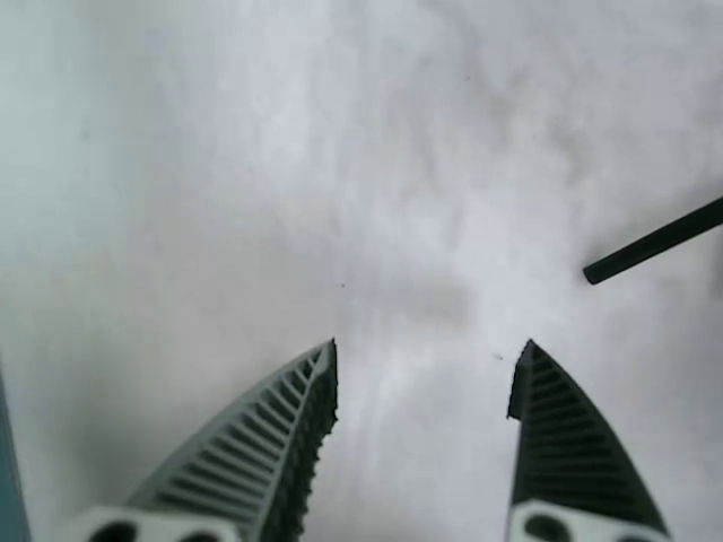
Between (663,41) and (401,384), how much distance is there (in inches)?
4.09

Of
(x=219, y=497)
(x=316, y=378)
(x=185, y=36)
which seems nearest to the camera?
(x=219, y=497)

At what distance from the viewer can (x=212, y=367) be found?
0.144m

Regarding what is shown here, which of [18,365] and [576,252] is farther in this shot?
[18,365]

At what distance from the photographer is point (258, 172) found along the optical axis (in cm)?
13.6

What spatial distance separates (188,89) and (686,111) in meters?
0.123

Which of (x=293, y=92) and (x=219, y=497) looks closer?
(x=219, y=497)

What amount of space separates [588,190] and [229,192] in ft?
0.298

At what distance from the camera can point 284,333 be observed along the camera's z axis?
140 mm

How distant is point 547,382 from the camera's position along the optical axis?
4.35 inches

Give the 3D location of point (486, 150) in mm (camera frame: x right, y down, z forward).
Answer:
(34, -28, 127)

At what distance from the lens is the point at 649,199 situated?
4.85 inches

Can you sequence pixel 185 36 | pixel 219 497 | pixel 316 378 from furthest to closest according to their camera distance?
1. pixel 185 36
2. pixel 316 378
3. pixel 219 497

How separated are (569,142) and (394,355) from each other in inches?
2.69

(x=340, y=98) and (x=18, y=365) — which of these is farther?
(x=18, y=365)

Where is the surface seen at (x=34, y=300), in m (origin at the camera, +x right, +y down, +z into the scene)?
(-0.092, 0.010, 0.150)

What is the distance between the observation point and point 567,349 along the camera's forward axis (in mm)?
130

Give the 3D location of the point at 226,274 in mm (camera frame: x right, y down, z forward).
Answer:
(-34, 3, 141)

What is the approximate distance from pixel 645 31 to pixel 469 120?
4.4 centimetres

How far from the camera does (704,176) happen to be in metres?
0.121

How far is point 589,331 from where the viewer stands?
12.9 cm

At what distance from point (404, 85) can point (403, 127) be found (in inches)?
0.40

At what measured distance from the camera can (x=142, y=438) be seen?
0.150 metres
